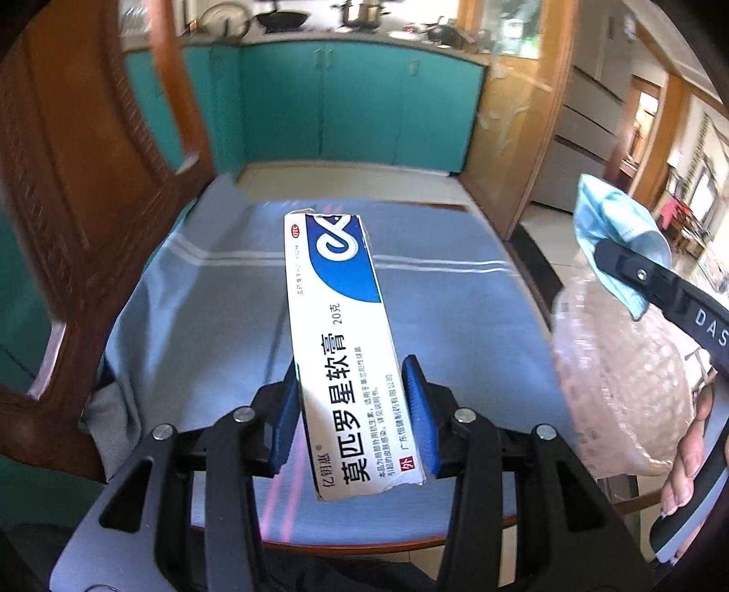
Is the blue striped cloth located at (219, 309) out past 40 centimetres from the camera?
No
Compute the depth of the spot at (531, 366) in camera coordinates. Roughly is fine. Spell it out.
Twenty centimetres
Please tell me the depth of the spot at (367, 273) as seen from the camera. Roughly is fine. Spell it out.
Twelve centimetres
